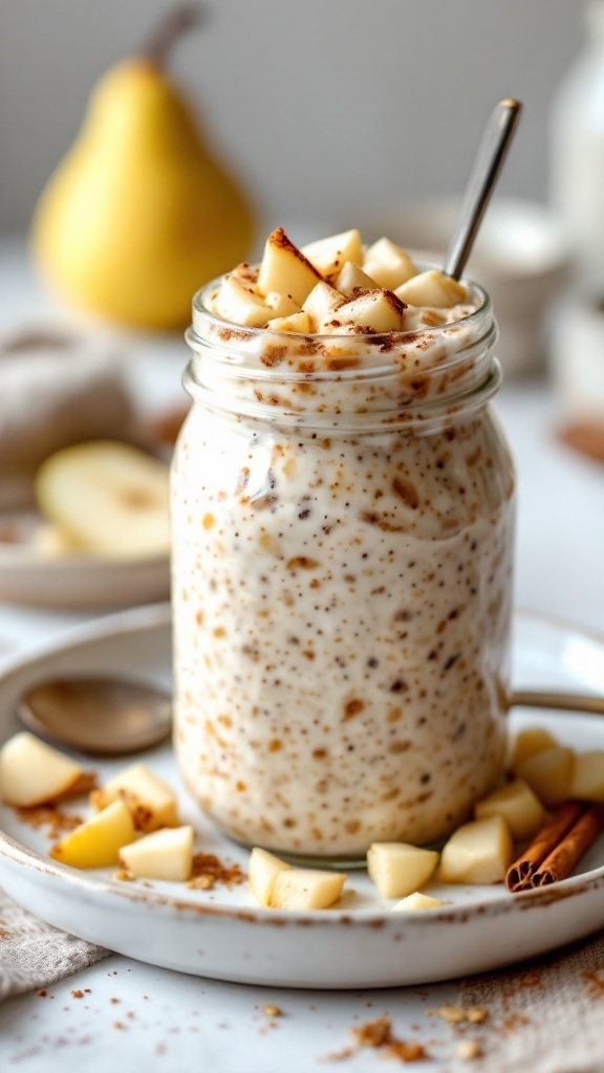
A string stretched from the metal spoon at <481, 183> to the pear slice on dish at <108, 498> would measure 222 millimeters.
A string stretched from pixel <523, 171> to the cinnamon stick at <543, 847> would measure 651 millimeters.
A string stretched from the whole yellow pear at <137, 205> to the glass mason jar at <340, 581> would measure 427 millimeters.
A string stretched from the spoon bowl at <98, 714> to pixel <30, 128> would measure 609 millimeters.
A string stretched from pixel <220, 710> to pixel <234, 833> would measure 29 millimeters.
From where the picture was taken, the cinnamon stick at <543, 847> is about 456 millimeters away.
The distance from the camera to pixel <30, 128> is 1078 millimeters.
